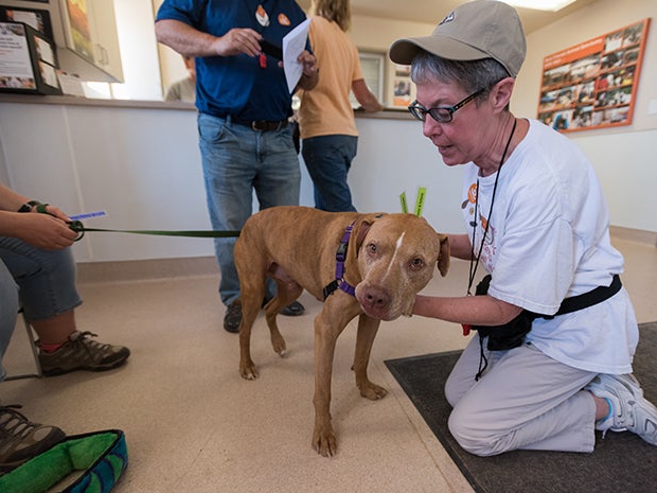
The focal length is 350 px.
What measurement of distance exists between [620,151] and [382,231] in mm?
5369

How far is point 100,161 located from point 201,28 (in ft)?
4.48

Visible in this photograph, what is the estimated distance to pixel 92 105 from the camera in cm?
255

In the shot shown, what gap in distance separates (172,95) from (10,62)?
2224mm

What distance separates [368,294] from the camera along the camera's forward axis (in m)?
0.90

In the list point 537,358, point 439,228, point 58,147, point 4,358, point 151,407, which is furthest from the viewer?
point 439,228

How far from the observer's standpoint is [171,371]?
1671mm

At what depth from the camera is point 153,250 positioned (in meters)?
2.88

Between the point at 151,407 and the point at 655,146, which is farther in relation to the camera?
the point at 655,146

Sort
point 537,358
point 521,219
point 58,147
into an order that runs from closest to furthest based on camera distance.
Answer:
point 521,219, point 537,358, point 58,147

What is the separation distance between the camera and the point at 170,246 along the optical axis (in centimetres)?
292

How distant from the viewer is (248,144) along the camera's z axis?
2044 mm

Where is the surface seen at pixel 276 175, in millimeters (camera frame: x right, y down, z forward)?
(-319, -442, 2200)

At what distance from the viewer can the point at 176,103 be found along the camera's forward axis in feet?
8.68

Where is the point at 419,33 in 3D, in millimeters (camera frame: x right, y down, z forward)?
(1816, -4225, 6830)

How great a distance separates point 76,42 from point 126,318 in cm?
249

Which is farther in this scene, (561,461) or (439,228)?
(439,228)

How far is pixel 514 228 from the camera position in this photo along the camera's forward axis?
0.98 metres

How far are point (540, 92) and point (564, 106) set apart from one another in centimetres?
74

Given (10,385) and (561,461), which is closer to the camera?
(561,461)

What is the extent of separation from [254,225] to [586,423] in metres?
1.49

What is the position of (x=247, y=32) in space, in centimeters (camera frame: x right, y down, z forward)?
(-38, -101, 168)

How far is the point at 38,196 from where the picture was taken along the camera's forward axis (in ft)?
8.53
